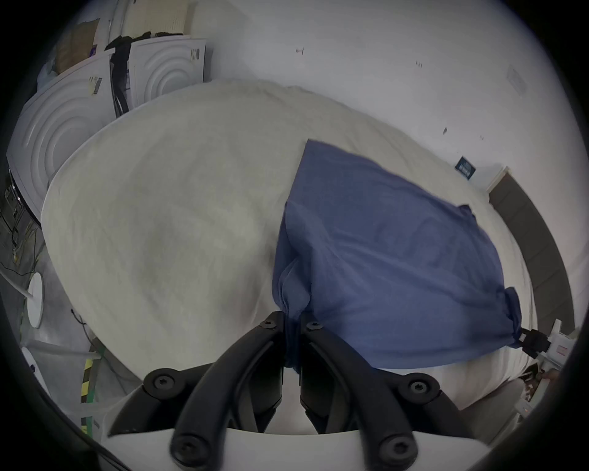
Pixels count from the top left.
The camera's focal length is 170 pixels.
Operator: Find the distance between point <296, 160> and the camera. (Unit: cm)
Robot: 26.8cm
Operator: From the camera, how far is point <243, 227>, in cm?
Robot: 17.8cm
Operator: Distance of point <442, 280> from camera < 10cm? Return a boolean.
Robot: False
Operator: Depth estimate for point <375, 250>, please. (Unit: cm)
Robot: 18.7cm
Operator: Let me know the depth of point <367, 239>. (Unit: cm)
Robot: 19.5cm
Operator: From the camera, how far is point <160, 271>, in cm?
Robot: 13.1cm
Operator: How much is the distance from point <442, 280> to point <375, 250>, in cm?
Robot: 12.4cm
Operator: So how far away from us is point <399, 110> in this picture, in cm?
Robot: 72.2cm
